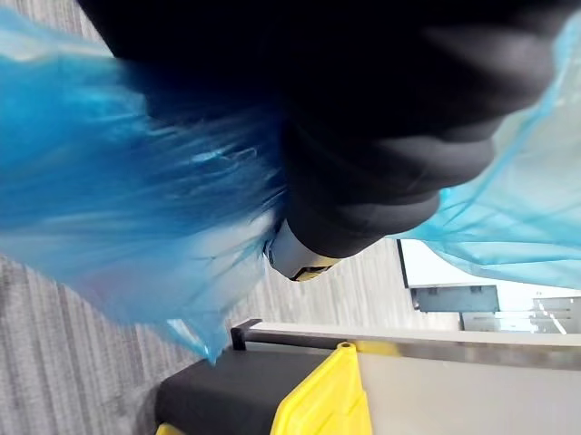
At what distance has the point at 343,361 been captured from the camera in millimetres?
617

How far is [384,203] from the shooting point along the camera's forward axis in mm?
78

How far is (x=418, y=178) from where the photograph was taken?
0.06m

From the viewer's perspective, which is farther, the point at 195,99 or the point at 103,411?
the point at 103,411

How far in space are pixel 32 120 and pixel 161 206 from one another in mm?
44

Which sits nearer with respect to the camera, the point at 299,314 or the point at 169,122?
the point at 169,122

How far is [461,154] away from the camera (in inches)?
2.40

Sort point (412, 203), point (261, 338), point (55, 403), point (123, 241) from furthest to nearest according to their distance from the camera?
point (261, 338) → point (55, 403) → point (123, 241) → point (412, 203)

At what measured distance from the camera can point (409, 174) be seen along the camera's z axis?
0.208 ft

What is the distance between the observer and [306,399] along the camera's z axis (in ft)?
1.58

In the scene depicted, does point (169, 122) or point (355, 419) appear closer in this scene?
point (169, 122)

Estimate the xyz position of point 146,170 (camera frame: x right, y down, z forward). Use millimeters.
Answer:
(-54, -20, 98)

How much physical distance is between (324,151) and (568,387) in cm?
68.7

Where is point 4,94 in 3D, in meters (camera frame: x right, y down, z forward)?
(-0.085, -0.038, 0.078)

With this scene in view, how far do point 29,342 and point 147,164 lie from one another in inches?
24.56

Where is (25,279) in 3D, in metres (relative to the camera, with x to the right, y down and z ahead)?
(-0.493, 0.097, 0.497)

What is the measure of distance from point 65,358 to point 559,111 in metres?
0.78

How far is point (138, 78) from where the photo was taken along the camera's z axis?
0.268 feet

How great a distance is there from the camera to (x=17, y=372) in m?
0.47

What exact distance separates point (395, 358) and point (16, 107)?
2.389 feet

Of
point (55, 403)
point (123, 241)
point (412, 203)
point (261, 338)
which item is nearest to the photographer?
point (412, 203)

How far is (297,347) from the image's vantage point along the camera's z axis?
0.77 meters

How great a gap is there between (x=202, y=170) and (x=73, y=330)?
64.2 centimetres
